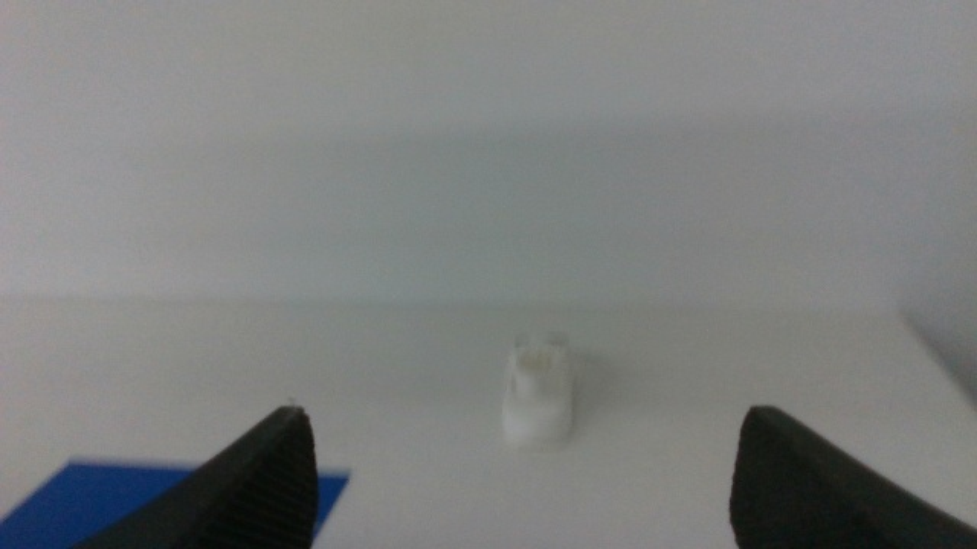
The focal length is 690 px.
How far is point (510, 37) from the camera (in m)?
0.571
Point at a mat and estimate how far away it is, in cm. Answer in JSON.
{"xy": [112, 494], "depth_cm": 42.8}
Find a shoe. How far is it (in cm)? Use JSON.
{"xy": [541, 394], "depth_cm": 47.9}
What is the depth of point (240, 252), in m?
0.696
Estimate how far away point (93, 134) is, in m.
0.670
